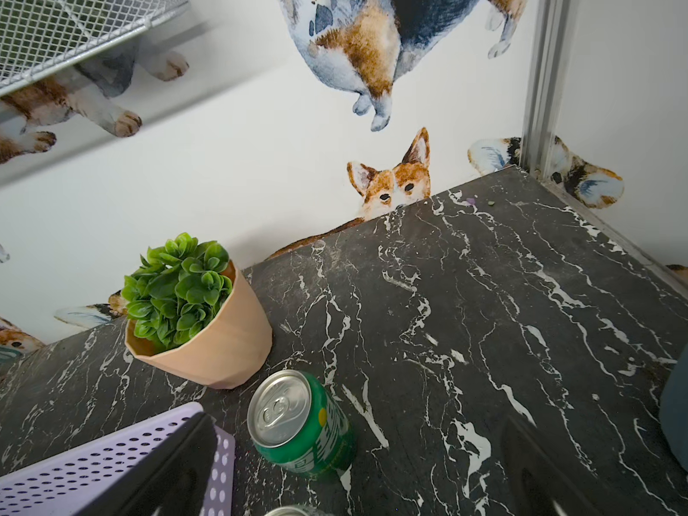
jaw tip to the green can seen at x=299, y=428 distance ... 0.14 meters
